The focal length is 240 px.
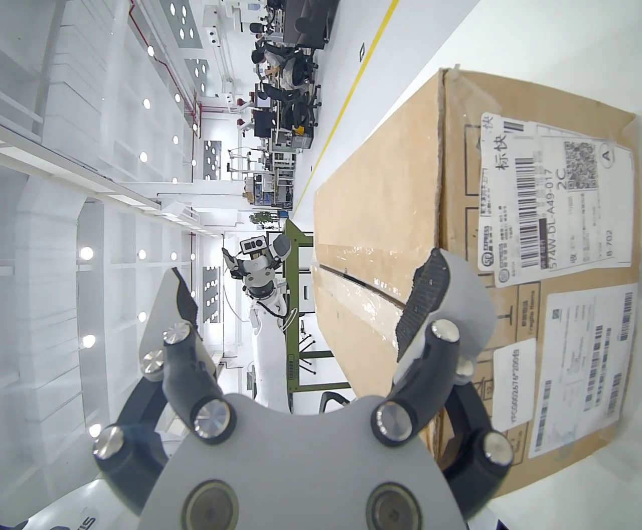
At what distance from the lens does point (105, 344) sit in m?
4.028

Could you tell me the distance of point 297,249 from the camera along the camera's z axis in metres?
0.956

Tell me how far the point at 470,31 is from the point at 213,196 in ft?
19.195

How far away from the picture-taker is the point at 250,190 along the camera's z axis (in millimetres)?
5475

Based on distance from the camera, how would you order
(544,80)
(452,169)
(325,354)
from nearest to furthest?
(452,169) → (544,80) → (325,354)

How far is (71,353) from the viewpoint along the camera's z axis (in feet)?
11.845

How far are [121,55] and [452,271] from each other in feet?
19.760

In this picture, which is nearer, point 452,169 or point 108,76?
point 452,169

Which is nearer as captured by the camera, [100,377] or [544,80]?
[544,80]

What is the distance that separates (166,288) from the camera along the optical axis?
9.9 cm

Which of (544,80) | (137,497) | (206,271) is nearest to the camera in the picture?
(137,497)

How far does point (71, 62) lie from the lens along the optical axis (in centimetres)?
293.7

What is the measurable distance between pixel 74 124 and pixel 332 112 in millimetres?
3753

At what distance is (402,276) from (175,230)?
7393 mm

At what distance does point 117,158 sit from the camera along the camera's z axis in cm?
420.8

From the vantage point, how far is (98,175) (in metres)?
3.686

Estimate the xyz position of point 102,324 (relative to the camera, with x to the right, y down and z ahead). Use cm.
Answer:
(-372.5, 126.4, 403.3)

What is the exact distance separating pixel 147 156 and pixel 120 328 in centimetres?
357.4

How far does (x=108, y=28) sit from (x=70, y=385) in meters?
5.737

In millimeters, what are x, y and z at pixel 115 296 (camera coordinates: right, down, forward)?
(-3729, 826, 4355)

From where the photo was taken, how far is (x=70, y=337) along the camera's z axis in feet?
11.917

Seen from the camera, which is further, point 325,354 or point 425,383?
point 325,354

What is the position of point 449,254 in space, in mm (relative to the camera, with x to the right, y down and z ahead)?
(49, 0, 84)
